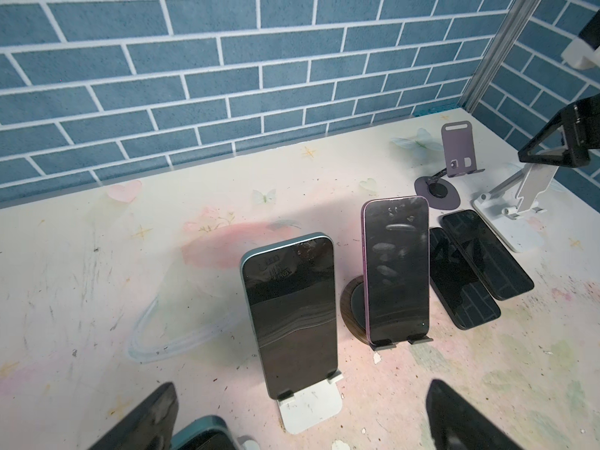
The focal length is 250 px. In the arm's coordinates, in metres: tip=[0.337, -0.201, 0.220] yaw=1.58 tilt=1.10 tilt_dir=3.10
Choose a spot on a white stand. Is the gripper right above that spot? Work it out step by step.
White stand: pixel (309, 407)
Going straight down, the gripper lands at: (282, 418)
Error right in the picture ≈ 0.028 m
Error up in the picture ≈ 0.009 m
Picture right, in the arm's axes = (cos(yaw), sin(yaw)) = (cos(1.58), sin(1.58)) = (-0.009, 1.000)
Picture up, in the arm's axes = (-sin(yaw), cos(yaw)) = (-1.000, -0.009)
Move = error right × picture right + error up × picture up = 0.028 × (-0.009, 1.000) + 0.009 × (-1.000, -0.009) = (-0.009, 0.028) m
Target = tip + move = (0.337, -0.201) + (-0.009, 0.028) = (0.328, -0.173) m
Length of the move = √((-0.009)² + 0.028²) = 0.029 m
Lined up (within 0.02 m)? 0.029 ≥ 0.02, so no
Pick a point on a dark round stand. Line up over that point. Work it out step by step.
Dark round stand: pixel (353, 308)
Going straight down, the gripper lands at: (282, 418)
Error right in the picture ≈ 0.085 m
Error up in the picture ≈ 0.108 m
Picture right, in the arm's axes = (cos(yaw), sin(yaw)) = (cos(1.58), sin(1.58)) = (-0.009, 1.000)
Picture up, in the arm's axes = (-sin(yaw), cos(yaw)) = (-1.000, -0.009)
Move = error right × picture right + error up × picture up = 0.085 × (-0.009, 1.000) + 0.108 × (-1.000, -0.009) = (-0.109, 0.084) m
Target = tip + move = (0.337, -0.201) + (-0.109, 0.084) = (0.228, -0.117) m
Length of the move = √((-0.109)² + 0.084²) = 0.138 m
Already lined up (within 0.02 m)? 0.138 ≥ 0.02, so no
